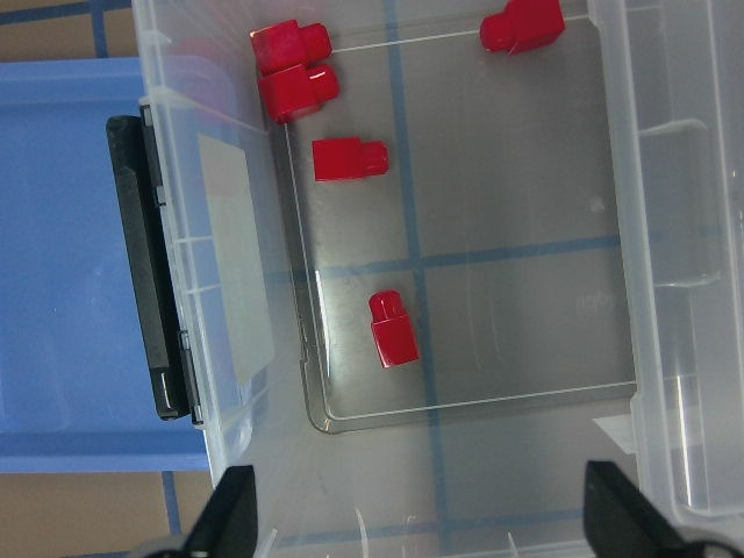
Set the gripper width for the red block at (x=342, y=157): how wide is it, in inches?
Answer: about 1.2 in
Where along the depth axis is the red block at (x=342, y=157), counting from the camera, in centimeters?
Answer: about 40.9 cm
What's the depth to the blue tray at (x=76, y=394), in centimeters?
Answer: about 47.0 cm
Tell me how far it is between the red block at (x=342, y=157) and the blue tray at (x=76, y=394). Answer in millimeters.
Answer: about 311 mm
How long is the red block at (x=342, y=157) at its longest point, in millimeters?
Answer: about 57 mm
